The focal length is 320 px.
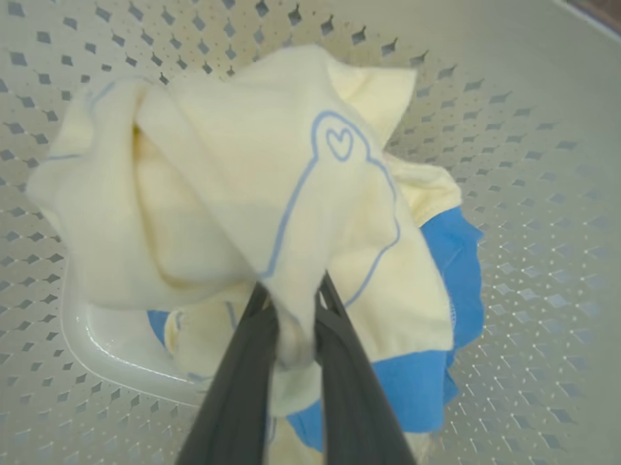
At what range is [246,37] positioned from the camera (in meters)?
0.123

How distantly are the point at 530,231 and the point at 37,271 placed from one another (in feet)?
0.836

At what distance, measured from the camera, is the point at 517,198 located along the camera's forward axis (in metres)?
0.147

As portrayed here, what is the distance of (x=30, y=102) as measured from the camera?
125mm

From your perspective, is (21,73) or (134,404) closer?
(21,73)

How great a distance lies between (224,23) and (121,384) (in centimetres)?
21.6

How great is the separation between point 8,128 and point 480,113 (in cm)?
19.9

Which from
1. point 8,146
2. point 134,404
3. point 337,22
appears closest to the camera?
point 337,22

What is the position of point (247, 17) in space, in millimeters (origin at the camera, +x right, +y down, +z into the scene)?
(-23, -79, 113)

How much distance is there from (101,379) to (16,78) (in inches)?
6.94

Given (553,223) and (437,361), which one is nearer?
(437,361)

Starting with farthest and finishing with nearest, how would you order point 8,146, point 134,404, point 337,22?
1. point 134,404
2. point 8,146
3. point 337,22

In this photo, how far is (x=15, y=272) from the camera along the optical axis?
16.1 centimetres

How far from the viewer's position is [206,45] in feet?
0.421

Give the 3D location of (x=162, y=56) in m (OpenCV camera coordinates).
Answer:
(-0.065, -0.077, 0.133)

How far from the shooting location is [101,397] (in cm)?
19.7

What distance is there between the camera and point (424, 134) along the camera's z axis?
0.500ft

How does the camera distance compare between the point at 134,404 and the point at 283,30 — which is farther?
the point at 134,404

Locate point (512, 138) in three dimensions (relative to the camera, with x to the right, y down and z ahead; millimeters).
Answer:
(82, -39, 132)

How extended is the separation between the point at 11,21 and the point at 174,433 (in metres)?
0.236

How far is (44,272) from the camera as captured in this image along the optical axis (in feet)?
0.574

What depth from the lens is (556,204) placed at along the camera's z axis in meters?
0.139

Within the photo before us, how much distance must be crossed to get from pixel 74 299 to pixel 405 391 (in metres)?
0.193
